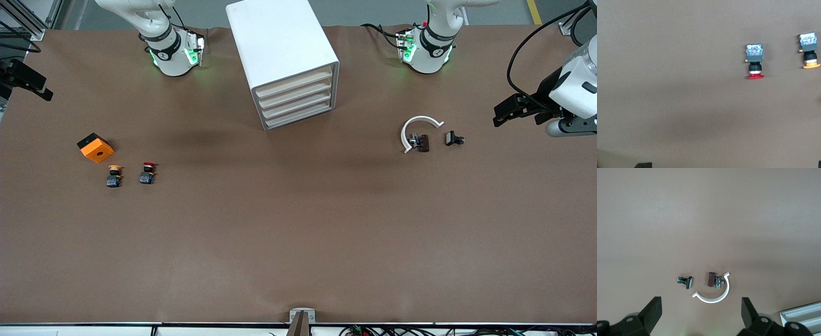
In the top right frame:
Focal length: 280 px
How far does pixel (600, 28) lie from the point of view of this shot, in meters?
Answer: 0.684 m
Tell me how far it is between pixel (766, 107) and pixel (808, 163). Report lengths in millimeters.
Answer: 173 mm
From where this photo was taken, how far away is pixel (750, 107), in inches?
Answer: 25.9 in
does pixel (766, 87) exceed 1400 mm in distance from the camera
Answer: no
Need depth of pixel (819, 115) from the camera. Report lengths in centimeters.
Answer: 63.1 cm
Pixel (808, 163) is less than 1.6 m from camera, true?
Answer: yes
